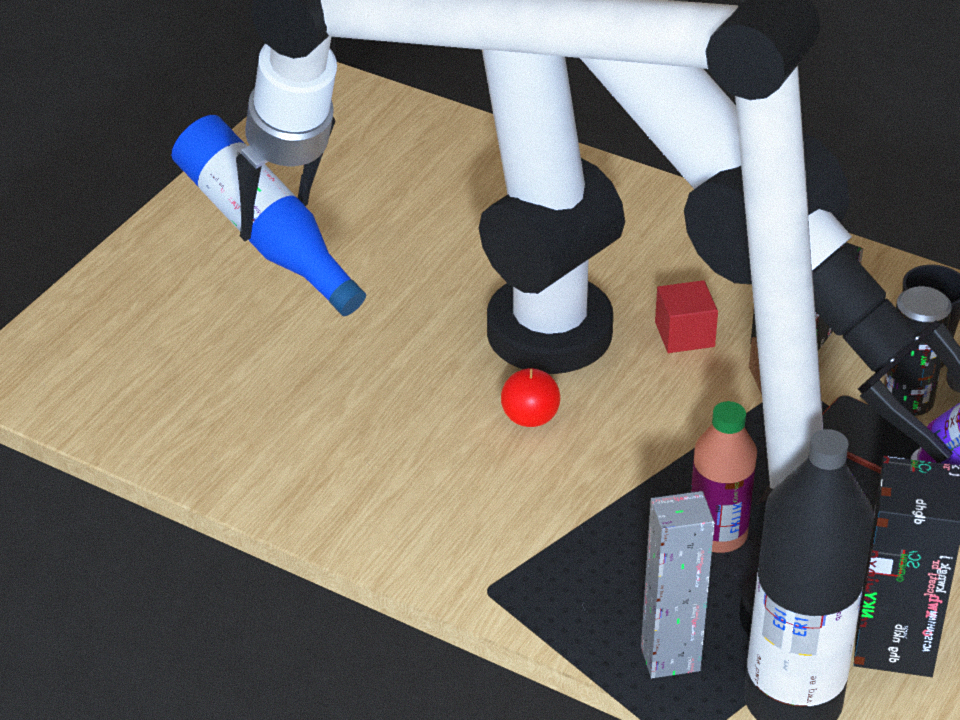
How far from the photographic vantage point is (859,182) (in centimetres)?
357.1

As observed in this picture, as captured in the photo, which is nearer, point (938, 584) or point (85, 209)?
point (938, 584)

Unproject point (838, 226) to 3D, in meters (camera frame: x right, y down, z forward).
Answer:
(0.317, -0.118, 1.928)

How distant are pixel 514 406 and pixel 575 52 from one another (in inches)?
22.39

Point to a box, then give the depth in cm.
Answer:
(676, 583), 187.1 cm

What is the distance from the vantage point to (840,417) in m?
2.194

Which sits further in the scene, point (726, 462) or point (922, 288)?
point (922, 288)

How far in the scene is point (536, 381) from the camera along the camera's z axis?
2.169 meters

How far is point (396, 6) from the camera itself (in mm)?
1721

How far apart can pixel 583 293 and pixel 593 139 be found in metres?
1.454

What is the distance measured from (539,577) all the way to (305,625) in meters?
0.870

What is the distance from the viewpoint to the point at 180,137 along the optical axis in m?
2.032

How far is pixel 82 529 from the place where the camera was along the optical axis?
298.5 centimetres

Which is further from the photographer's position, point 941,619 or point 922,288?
point 922,288

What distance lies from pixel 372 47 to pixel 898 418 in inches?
84.03

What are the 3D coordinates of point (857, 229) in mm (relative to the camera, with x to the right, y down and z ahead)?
(602, -208, 3478)

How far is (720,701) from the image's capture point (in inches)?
75.98

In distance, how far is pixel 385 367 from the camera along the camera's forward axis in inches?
89.31

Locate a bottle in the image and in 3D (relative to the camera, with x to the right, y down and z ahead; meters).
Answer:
(726, 474), at (0.226, 0.105, 1.998)
